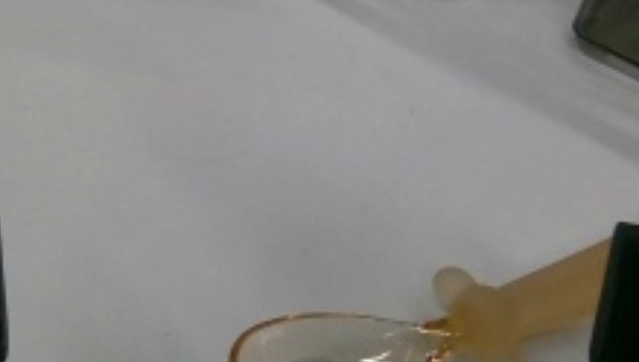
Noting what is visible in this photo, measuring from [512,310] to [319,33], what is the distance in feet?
0.369

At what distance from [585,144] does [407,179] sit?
4.9 cm

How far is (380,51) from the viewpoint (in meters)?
0.206

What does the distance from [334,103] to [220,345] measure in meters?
0.083

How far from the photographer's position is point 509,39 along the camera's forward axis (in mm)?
210

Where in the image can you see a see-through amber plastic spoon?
(433,348)

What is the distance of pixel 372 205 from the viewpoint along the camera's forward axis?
166mm

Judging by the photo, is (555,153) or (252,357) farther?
(555,153)

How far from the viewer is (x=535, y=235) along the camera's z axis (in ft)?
0.527

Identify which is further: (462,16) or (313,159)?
(462,16)

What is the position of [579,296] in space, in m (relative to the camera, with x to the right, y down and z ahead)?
(0.054, 0.024, 0.142)

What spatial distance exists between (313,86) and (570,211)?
79 millimetres

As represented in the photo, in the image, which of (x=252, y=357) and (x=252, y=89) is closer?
(x=252, y=357)

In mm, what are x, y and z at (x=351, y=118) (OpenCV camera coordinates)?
(9, -18, 186)

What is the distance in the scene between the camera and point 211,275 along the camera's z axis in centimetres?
15.0

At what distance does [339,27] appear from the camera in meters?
0.214

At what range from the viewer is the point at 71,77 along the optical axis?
0.647ft

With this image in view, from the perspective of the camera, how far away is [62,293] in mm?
146
